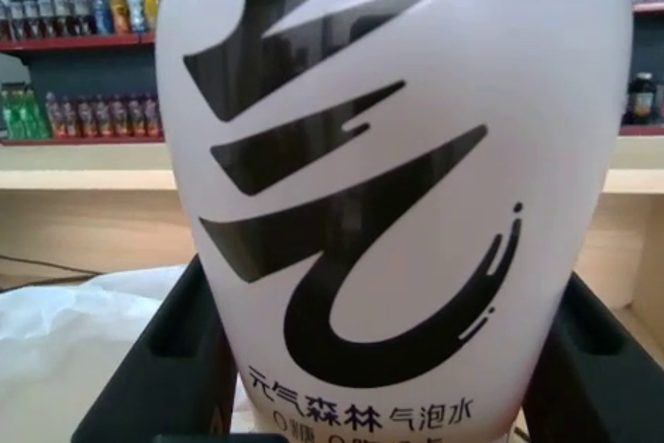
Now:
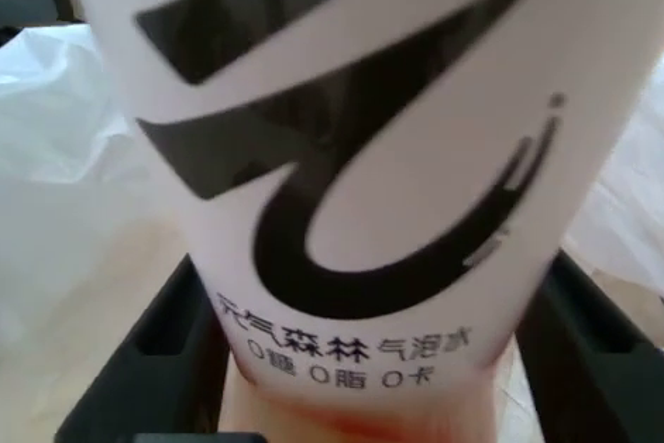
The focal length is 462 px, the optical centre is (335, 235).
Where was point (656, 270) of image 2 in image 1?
hidden
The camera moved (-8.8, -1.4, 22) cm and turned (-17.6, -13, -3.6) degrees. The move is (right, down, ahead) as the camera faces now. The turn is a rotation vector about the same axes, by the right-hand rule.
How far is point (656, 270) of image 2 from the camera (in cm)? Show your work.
Same point in image 1: hidden, so can't triangulate
Depth by eye ≈ 16.3 cm
